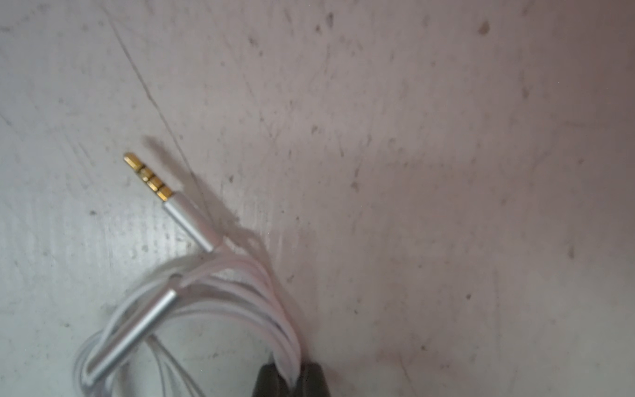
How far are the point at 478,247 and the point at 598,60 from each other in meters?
0.048

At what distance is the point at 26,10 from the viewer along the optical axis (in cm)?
7.2

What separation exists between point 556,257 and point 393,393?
0.196 feet

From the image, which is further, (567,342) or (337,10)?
(567,342)

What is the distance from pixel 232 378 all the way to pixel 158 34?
9.5 centimetres

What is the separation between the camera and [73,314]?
0.306 ft

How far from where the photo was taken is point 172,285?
88mm

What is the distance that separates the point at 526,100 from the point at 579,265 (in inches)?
1.76

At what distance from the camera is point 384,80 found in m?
0.077

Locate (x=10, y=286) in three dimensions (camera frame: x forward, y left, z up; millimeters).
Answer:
(91, 96, -26)

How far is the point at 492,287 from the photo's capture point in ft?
0.297

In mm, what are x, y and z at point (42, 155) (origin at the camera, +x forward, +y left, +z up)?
(81, 75, 11)

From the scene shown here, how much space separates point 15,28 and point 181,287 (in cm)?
7.4

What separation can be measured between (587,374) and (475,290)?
0.044 m

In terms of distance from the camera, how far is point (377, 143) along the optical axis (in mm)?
81

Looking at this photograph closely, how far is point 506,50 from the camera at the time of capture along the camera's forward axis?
0.076 m

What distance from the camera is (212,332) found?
0.311 ft

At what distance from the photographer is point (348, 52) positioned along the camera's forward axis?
0.075 m

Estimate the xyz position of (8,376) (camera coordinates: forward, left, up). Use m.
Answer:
(0.100, 0.107, -0.057)
